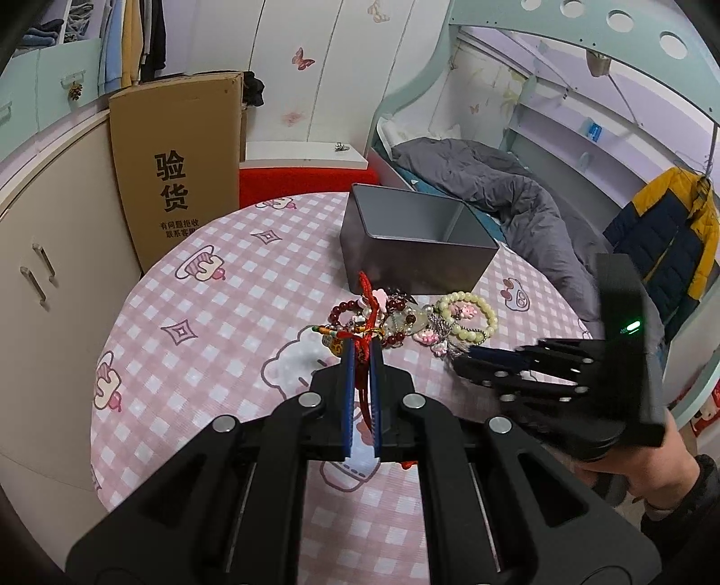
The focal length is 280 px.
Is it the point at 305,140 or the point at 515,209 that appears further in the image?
the point at 305,140

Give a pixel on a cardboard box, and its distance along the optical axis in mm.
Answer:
(179, 171), 695 mm

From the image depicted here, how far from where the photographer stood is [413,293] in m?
0.28

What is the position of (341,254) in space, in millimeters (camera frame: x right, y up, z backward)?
(-22, 25, -296)

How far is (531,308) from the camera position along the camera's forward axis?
30.8cm

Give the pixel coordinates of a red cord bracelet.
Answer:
(372, 316)

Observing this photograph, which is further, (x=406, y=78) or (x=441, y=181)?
(x=406, y=78)

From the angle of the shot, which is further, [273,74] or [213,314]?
[273,74]

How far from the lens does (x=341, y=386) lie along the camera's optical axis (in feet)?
0.29

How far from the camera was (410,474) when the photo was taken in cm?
15.1

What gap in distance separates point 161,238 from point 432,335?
100.7cm

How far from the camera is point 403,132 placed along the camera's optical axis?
146.5 centimetres

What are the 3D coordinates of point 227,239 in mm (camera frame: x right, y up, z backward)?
(-144, 42, -272)

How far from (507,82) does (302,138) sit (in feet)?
5.07

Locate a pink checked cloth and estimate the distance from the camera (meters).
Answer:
[216,341], 0.190 meters

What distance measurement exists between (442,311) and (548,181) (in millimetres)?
1980

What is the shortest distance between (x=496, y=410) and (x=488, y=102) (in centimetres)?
209.8

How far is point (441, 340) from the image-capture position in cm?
24.2

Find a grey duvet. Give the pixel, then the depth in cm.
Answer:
(495, 179), 109.7 cm

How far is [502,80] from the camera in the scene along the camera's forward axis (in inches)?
56.70

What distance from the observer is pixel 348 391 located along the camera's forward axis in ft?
0.28
